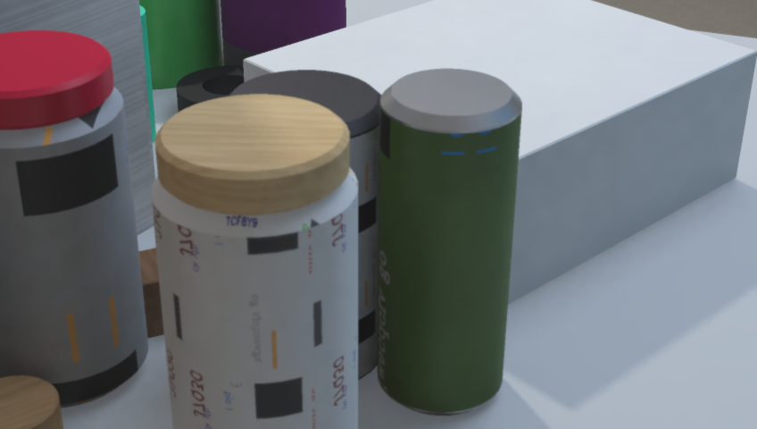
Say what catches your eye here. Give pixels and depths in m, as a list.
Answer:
- jar (258, 264): 0.364 m

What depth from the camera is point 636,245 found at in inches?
24.12

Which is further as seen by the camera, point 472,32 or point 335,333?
point 472,32

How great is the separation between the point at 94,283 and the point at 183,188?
122 millimetres

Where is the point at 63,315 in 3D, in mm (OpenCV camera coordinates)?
(-122, 39, 465)

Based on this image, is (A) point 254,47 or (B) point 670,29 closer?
(B) point 670,29

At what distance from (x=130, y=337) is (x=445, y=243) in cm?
14.2

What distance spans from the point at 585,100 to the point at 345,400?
236mm

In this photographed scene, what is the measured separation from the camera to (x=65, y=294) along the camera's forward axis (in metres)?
0.461

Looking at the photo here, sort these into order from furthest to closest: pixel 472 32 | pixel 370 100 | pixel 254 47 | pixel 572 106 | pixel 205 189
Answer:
1. pixel 254 47
2. pixel 472 32
3. pixel 572 106
4. pixel 370 100
5. pixel 205 189

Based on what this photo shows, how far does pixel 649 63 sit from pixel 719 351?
169mm

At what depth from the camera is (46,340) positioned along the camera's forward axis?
18.46 inches

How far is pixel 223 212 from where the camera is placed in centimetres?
36.0

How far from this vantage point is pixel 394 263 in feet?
1.514

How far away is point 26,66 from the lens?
1.454ft

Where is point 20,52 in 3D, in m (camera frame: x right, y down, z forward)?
(-0.137, -0.062, 0.456)

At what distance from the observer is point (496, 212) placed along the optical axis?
44.7cm

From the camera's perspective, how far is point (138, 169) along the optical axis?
1.980ft
